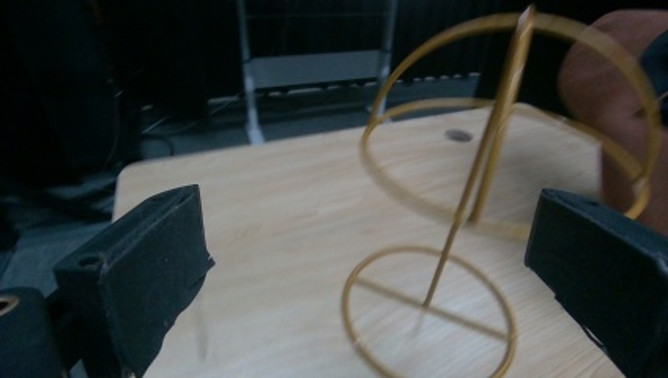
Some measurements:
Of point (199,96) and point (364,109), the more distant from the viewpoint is point (364,109).
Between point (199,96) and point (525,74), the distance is 152 cm.
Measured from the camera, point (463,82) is 272 cm away.
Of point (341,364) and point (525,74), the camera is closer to point (341,364).
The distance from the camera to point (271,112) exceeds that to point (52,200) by 95 cm.
